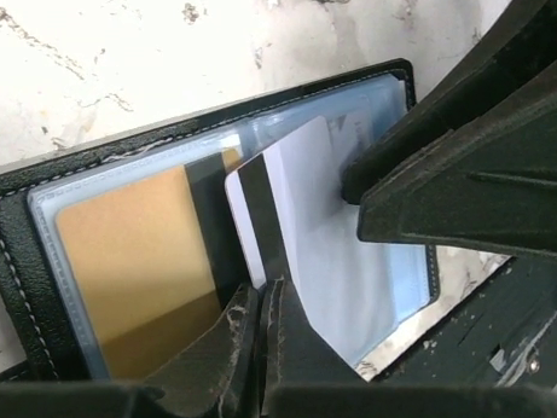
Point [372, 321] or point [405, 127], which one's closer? point [405, 127]
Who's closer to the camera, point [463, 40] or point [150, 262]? point [150, 262]
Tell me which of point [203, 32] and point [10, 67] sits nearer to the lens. point [10, 67]
